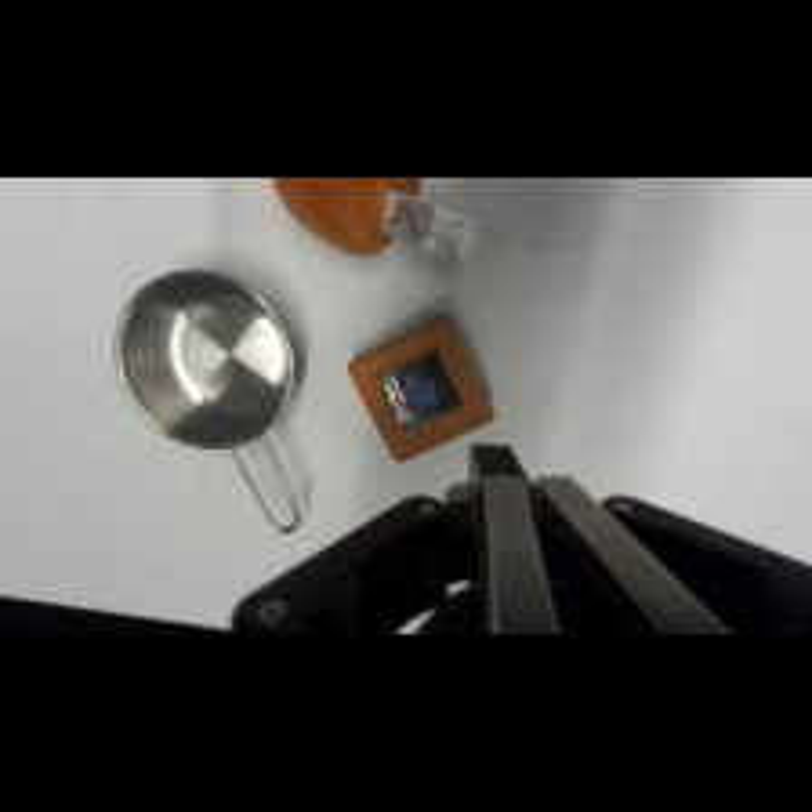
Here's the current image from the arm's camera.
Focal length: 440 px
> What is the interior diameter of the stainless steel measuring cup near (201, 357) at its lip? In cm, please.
13 centimetres
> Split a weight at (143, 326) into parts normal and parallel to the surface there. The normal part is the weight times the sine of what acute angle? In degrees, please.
13 deg
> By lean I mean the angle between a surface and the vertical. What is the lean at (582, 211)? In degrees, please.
90 deg
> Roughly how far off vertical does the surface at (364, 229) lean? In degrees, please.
50 deg
